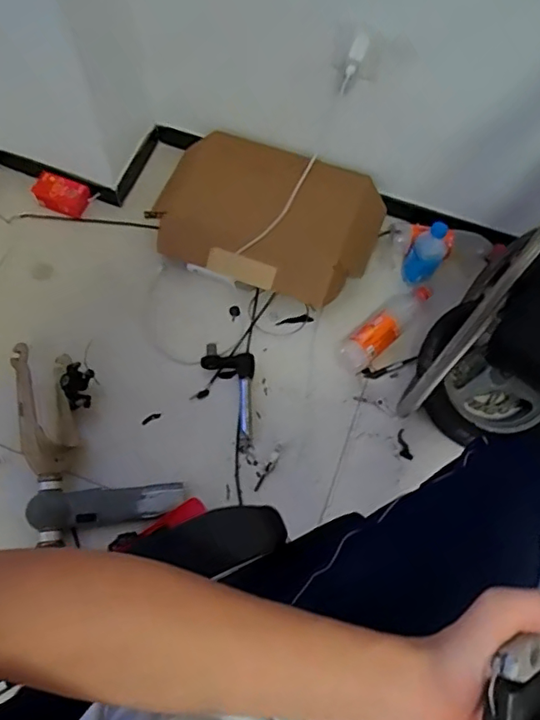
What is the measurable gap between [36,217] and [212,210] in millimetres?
382

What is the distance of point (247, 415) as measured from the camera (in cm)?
105.8

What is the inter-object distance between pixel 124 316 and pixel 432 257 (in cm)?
62.6

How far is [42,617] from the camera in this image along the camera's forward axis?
0.903 ft

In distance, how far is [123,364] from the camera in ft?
3.55

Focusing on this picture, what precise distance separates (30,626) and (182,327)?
0.87 metres

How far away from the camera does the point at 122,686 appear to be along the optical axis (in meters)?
0.28

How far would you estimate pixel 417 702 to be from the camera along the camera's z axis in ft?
0.95

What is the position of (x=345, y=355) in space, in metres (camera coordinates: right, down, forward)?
(0.146, -0.008, 1.101)

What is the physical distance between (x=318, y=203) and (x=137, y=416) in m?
0.52

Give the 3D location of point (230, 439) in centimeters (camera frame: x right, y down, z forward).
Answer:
(-7.4, 14.8, 103.8)

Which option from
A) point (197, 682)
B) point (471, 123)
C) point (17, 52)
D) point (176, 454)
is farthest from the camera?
point (471, 123)

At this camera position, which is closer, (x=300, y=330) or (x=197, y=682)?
(x=197, y=682)

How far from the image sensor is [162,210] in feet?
3.99

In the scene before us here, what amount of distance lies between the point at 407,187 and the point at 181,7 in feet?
1.91

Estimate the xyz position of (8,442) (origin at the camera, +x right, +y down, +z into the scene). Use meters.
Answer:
(-0.479, 0.152, 1.017)

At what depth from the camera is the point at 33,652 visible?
27.3cm

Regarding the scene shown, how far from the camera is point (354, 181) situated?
44.95 inches

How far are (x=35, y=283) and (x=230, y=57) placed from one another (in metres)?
0.59

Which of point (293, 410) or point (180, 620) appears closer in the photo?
point (180, 620)

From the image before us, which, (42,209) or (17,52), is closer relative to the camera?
(17,52)

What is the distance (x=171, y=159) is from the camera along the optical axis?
1.35 metres

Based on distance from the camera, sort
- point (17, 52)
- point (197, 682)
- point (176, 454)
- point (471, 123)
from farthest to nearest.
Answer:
point (471, 123), point (176, 454), point (17, 52), point (197, 682)
